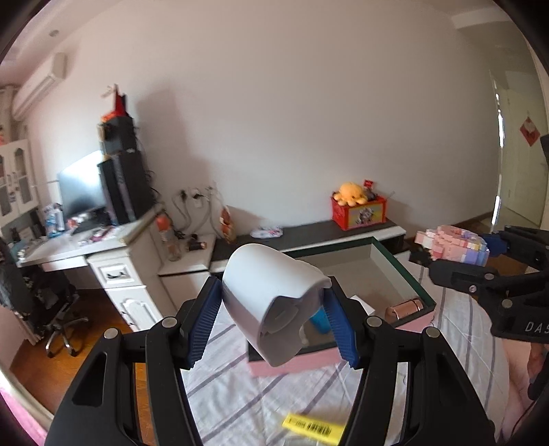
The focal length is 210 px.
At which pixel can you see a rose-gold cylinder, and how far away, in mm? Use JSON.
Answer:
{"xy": [405, 307], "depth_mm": 250}

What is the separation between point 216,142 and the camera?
1164 mm

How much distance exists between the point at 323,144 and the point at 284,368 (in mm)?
1264

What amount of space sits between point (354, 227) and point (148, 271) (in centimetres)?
120.1

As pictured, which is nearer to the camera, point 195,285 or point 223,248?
point 195,285

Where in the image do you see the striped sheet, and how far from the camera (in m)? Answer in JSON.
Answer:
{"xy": [233, 395], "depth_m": 0.210}

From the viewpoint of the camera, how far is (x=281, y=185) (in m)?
1.30

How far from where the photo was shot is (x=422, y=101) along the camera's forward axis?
1153 millimetres

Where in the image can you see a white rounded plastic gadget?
[275,302]

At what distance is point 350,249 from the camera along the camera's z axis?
0.44m

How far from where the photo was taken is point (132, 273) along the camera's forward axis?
0.82 metres

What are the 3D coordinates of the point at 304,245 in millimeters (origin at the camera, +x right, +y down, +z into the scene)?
(196, 108, 1161)

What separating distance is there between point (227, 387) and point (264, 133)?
1.23 meters

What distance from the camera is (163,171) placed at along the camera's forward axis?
1.18 meters

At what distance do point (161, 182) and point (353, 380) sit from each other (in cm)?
136.6

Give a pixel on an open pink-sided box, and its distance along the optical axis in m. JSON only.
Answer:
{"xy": [371, 271], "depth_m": 0.406}

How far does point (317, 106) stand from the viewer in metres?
1.14

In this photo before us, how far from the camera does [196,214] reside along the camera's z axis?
1.29 meters

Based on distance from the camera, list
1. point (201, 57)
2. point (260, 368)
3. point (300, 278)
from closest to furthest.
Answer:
point (300, 278)
point (260, 368)
point (201, 57)

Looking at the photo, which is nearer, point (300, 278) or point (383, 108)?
point (300, 278)

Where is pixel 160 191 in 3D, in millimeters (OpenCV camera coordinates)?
(-705, -222, 1224)
